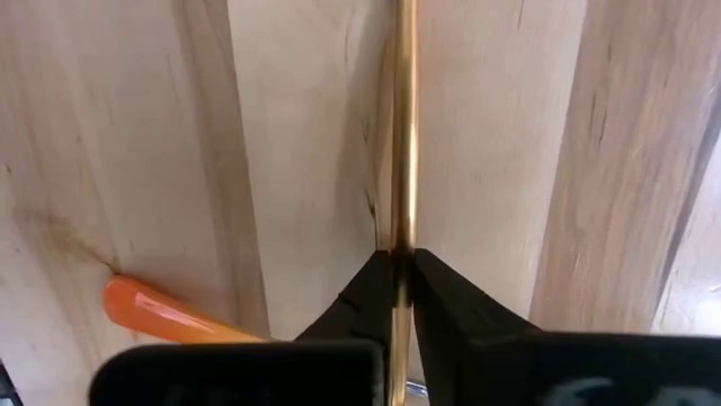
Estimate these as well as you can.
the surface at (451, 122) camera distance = 102 mm
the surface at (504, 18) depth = 93 mm
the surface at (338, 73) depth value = 97 mm
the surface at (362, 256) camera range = 118 mm
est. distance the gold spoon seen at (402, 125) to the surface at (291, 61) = 34 mm
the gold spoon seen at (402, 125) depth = 99 mm
